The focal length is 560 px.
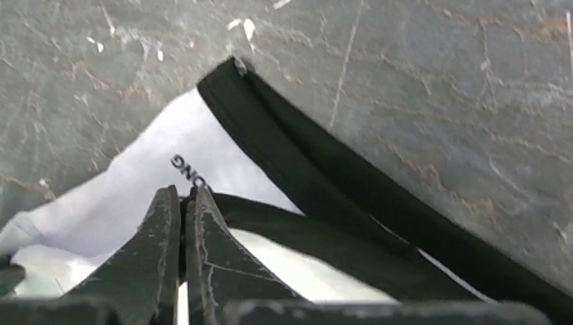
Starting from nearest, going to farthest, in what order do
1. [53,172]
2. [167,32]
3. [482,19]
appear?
[482,19], [167,32], [53,172]

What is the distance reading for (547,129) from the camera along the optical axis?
0.219 metres

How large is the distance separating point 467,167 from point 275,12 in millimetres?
97

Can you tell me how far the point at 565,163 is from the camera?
8.62 inches

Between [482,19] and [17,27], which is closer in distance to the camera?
[482,19]

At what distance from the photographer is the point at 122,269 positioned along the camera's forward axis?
8.8cm

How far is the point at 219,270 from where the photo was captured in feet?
0.295

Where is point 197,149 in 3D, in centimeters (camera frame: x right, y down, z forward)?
(-4.0, -0.6, 24.5)

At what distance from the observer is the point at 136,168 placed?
0.823ft

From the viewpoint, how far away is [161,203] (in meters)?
0.128

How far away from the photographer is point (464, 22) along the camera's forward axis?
0.219m

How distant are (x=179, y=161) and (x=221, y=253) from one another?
0.155 meters

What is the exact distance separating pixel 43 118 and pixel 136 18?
2.77 inches

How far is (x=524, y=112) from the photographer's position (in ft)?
0.720

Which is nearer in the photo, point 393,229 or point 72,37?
point 393,229

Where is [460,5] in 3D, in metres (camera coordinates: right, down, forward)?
(0.064, -0.059, 0.218)

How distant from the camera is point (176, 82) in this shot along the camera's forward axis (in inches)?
9.59

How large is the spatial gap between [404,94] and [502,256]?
0.232 feet

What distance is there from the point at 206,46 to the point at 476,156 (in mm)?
117

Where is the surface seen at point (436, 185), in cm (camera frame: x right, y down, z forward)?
(5.6, 0.9, 22.8)

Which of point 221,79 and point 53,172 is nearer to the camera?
point 221,79

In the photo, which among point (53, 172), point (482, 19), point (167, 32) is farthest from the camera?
point (53, 172)

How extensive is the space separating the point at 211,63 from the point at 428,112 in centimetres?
9.1
